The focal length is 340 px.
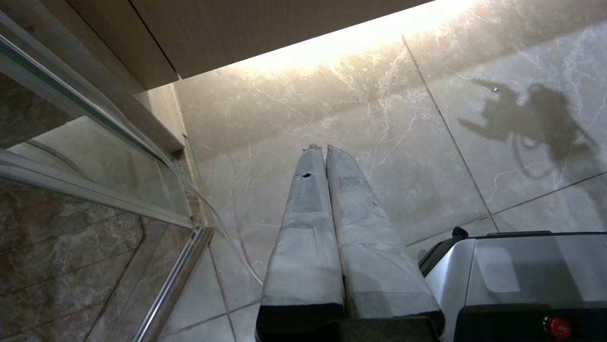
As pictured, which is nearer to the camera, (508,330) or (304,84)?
(508,330)

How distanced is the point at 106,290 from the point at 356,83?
0.697 m

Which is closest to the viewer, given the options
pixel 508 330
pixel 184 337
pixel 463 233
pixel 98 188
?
pixel 98 188

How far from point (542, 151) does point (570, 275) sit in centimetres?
39.5

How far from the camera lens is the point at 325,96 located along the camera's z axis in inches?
31.16

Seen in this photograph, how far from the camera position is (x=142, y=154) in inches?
20.74

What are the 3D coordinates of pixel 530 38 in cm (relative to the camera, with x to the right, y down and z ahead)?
(55.8, -32.5, 83.8)

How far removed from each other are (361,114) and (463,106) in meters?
0.240

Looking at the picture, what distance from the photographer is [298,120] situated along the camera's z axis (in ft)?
2.541

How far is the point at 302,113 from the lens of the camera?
2.556 feet

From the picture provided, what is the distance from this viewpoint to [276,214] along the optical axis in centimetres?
71.6

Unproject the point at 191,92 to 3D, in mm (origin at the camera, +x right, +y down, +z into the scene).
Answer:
(-266, -186, 788)

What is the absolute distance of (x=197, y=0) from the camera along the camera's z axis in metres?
0.423

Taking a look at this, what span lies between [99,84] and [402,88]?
630mm

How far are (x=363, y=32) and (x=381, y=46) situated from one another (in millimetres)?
59

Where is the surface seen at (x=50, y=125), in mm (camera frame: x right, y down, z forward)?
(-239, -43, 309)

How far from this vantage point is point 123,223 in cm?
68.0

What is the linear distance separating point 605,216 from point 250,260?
76.2 cm

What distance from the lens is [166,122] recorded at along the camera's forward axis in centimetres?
60.3

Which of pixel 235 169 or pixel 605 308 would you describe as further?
pixel 235 169

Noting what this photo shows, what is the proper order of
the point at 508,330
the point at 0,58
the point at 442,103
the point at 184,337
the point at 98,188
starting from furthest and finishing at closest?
the point at 442,103 → the point at 184,337 → the point at 508,330 → the point at 98,188 → the point at 0,58

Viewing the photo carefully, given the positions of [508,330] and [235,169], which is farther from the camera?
[235,169]

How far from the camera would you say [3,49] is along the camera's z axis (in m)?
0.270
